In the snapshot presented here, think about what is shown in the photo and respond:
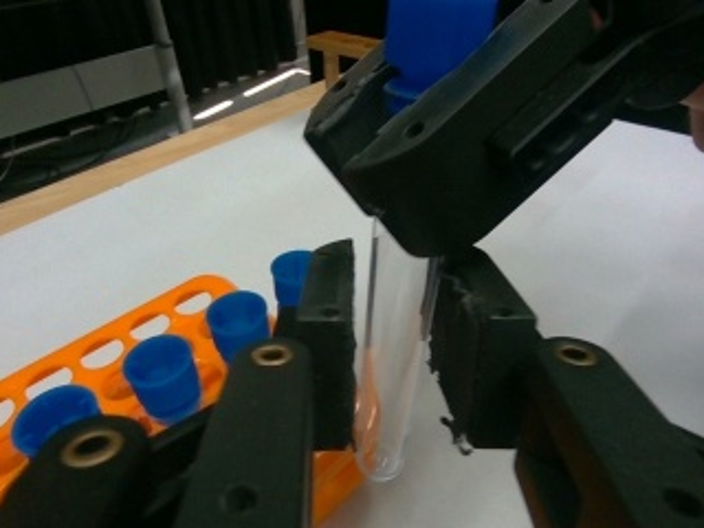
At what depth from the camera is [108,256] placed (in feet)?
1.12

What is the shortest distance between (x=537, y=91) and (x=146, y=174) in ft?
1.41

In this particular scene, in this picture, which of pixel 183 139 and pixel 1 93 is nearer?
pixel 183 139

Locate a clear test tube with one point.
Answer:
(394, 386)

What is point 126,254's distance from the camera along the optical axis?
342 mm

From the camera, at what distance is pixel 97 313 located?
0.29 metres

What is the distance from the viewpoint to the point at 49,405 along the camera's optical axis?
0.335 feet

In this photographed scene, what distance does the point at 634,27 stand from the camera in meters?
0.07

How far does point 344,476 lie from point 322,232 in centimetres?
20.4

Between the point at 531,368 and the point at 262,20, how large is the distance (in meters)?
2.70

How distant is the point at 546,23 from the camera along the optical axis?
0.216 feet

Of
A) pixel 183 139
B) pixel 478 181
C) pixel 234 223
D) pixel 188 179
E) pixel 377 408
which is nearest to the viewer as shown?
pixel 478 181

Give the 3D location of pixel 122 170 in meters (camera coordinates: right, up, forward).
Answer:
(-0.236, 0.096, 0.487)

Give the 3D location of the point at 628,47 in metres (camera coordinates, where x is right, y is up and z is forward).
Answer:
(0.039, 0.031, 0.067)

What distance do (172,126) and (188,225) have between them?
1.90 meters

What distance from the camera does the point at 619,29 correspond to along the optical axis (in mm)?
69

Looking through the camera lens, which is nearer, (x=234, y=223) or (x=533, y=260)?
(x=533, y=260)

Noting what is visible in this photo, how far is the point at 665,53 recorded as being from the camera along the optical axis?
6.8cm
